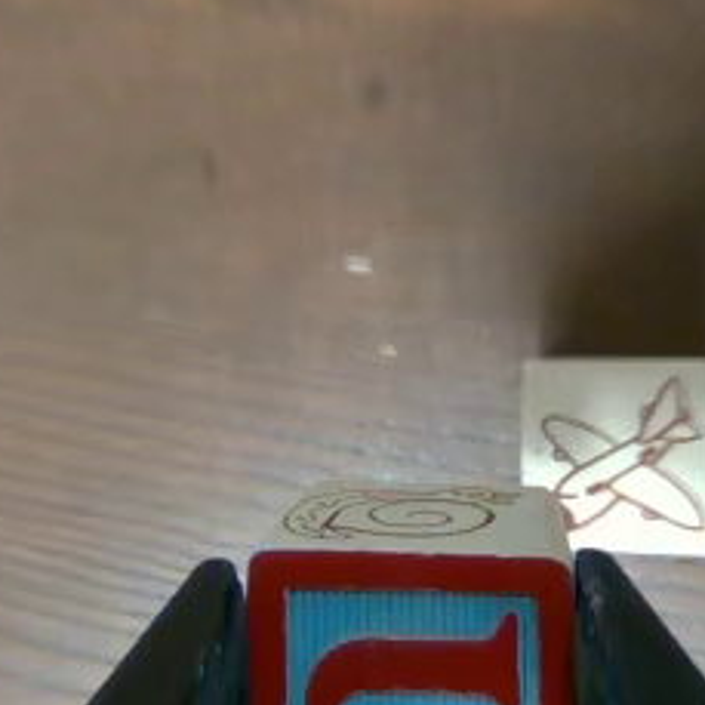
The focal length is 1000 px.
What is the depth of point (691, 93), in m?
0.187
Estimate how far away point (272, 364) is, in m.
0.201
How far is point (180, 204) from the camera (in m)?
0.210
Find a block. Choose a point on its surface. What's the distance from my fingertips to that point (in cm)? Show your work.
Where the fingertips would meet: pixel (385, 646), depth ≈ 9.5 cm
Block: pixel (407, 577), depth ≈ 7.9 cm
Forward = object depth - fingertip depth = 7.9 - 9.5 = -1.6 cm
Right of the fingertips ≈ 0.2 cm
Down from the fingertips ≈ -1.1 cm
Straight-line distance = sqrt(forward^2 + right^2 + down^2) = sqrt((-1.6)^2 + 0.2^2 + (-1.1)^2) = 2.0 cm
